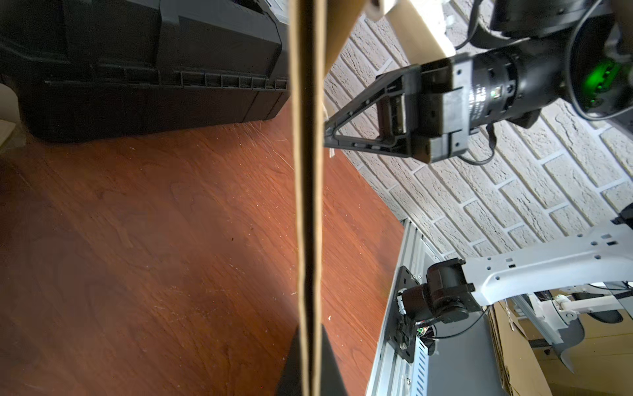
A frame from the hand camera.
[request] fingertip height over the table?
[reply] About 209 mm
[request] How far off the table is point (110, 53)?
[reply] About 122 mm
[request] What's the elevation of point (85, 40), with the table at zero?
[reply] About 131 mm
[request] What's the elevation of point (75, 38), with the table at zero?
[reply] About 132 mm
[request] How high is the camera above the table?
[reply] About 294 mm
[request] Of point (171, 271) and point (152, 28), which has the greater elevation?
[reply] Point (152, 28)
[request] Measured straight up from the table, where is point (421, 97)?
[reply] About 270 mm
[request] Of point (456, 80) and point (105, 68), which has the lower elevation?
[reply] Point (105, 68)
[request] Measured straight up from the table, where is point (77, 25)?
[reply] About 141 mm
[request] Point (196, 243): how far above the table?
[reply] About 0 mm
